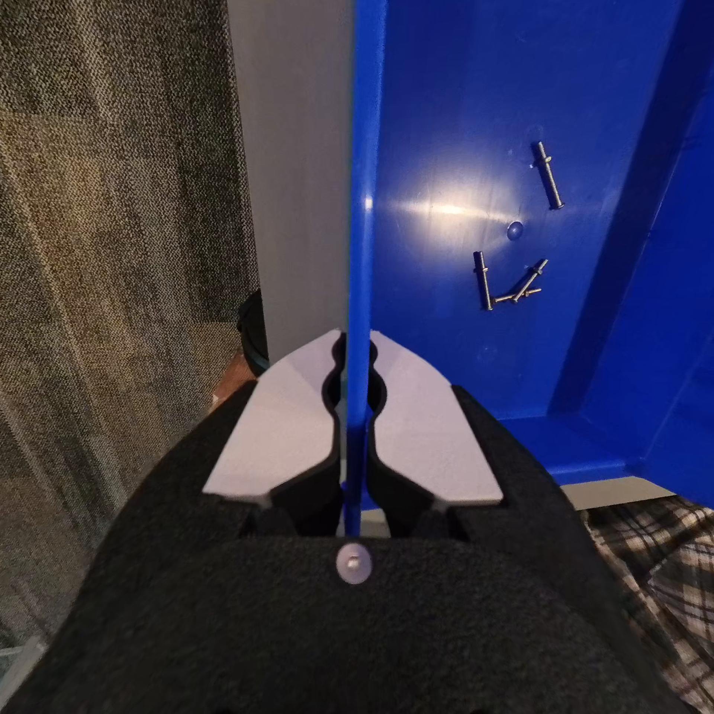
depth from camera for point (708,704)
It's about 280 millimeters away.

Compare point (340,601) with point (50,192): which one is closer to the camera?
Should be point (340,601).

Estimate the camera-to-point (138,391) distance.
It's about 932 millimeters away.

